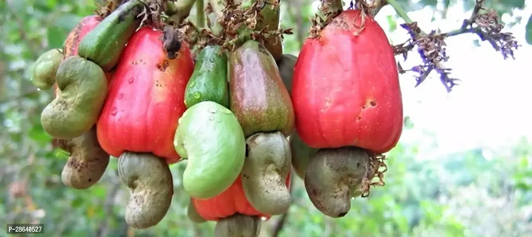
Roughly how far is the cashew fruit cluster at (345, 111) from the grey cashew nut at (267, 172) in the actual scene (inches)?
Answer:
1.7 inches
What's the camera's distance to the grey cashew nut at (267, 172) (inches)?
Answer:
14.0 inches
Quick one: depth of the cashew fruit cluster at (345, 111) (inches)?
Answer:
14.3 inches
